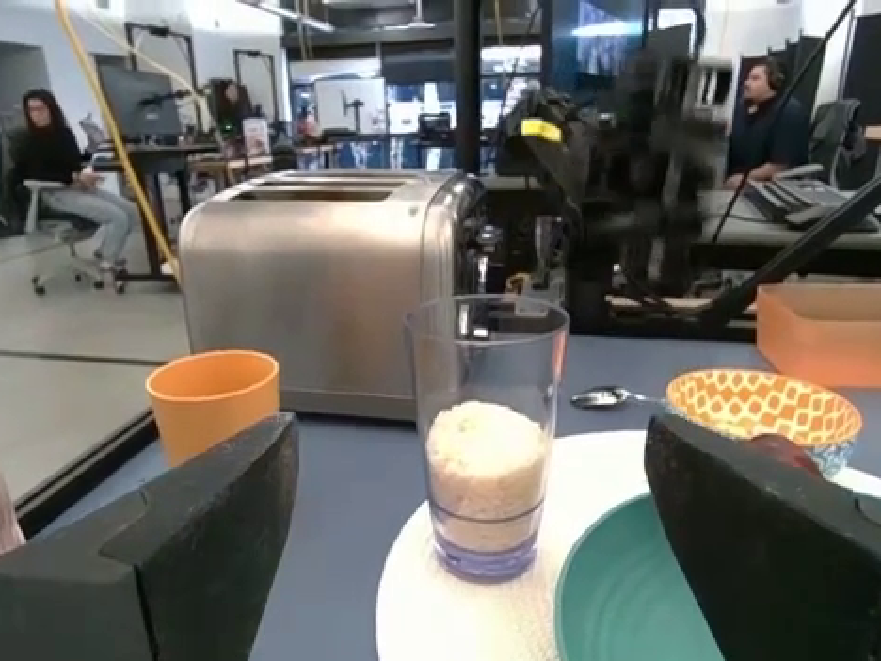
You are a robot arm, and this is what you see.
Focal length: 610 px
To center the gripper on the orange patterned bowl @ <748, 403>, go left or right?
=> right
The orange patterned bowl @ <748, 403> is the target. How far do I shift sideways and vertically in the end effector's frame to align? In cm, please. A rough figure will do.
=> right 25, down 15
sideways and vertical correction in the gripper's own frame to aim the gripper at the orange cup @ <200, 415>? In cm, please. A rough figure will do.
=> left 14, down 10
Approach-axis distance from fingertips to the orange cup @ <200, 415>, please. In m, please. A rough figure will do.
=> 0.22
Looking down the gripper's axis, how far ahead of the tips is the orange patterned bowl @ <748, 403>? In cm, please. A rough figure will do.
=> 34
